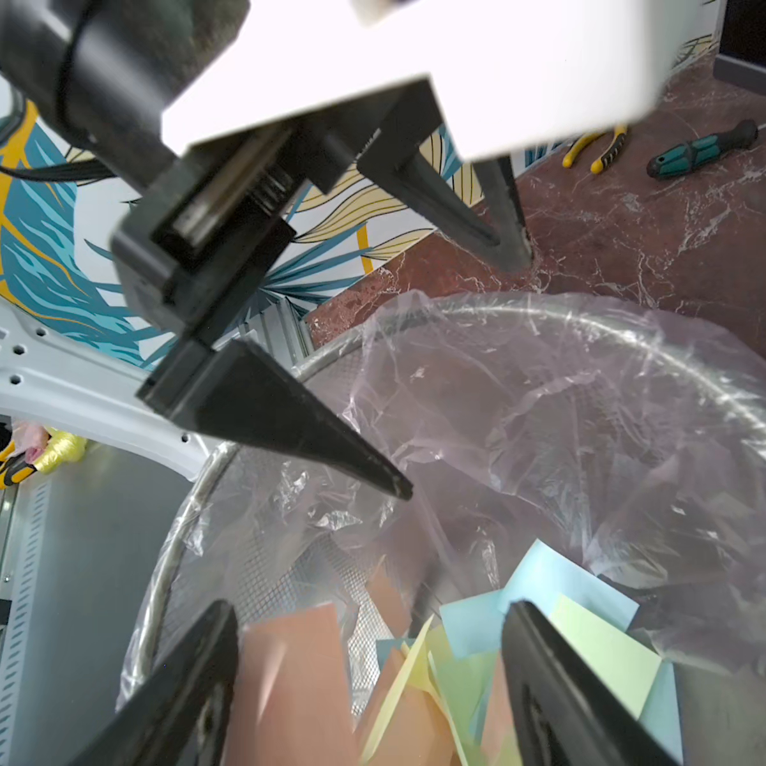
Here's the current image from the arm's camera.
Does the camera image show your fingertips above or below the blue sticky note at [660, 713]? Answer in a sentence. The fingertips appear above the blue sticky note at [660, 713] in the camera image.
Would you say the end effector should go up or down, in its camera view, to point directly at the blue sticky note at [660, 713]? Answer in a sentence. Going by the hand-eye camera, the hand must shift toward the blue sticky note at [660, 713] down.
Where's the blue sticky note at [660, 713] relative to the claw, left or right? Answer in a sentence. The blue sticky note at [660, 713] lies to the gripper's right.
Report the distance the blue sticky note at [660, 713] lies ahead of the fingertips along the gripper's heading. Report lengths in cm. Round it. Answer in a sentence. The fingertips would come level with the blue sticky note at [660, 713] after a forward move of 6 centimetres.
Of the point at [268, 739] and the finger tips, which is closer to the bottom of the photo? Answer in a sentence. The point at [268, 739] is closer to the bottom edge than the finger tips.
